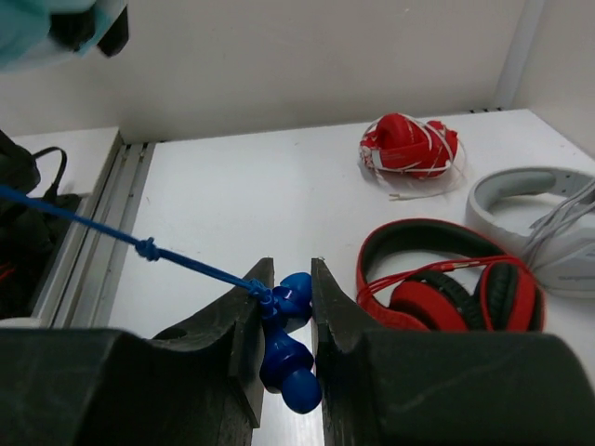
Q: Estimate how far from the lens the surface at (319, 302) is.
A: ~9.7 cm.
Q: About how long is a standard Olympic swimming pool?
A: An Olympic swimming pool is 50 metres long.
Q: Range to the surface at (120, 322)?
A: ~37.4 cm.
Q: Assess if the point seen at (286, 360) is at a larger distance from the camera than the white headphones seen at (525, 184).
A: No.
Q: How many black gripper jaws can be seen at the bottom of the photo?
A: Two
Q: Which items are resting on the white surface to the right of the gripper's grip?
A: Red-and-black headphones, white headphones, a red bundle
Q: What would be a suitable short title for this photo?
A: Headphones on a white table
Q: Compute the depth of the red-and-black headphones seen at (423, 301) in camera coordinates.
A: ~29.2 cm.
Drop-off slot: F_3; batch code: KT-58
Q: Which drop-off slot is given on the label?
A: F_3
